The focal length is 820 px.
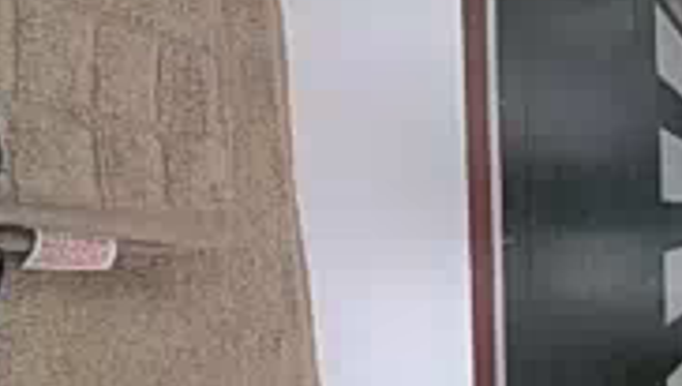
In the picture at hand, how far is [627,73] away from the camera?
5.35 meters

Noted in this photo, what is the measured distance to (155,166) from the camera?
0.880 feet

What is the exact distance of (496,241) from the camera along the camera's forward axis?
3.10 m

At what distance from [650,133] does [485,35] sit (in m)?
3.38

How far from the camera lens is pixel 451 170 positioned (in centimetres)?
51.4

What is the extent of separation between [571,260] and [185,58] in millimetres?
3933

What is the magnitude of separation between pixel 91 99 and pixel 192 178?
0.165 ft

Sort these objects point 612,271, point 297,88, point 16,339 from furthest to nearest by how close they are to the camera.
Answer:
point 612,271
point 297,88
point 16,339

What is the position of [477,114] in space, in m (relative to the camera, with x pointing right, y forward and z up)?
(0.480, 2.958, 0.279)

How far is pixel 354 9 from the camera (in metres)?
0.42

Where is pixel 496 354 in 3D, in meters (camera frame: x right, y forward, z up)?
(0.571, 3.068, -0.601)

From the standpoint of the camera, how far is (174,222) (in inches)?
10.74

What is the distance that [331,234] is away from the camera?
1.271 feet

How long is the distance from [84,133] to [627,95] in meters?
5.46

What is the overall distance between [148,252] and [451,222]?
0.28 metres

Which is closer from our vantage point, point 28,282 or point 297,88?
point 28,282

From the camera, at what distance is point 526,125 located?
3468 mm

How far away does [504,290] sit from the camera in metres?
3.18

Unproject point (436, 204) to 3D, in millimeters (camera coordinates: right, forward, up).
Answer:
(56, 494, -7)

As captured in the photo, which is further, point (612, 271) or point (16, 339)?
point (612, 271)

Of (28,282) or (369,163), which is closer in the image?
(28,282)

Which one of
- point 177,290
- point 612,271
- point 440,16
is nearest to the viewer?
point 177,290

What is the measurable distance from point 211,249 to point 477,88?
275.2 centimetres
